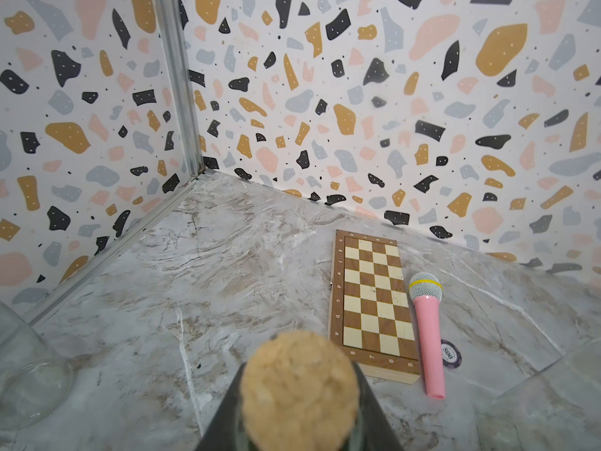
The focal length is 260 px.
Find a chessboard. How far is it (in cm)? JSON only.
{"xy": [371, 327], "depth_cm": 37.4}
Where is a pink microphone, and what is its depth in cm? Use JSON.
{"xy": [425, 288], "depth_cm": 41.5}
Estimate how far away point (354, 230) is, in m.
0.563
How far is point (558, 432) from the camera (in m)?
0.241
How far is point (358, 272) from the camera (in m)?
0.442
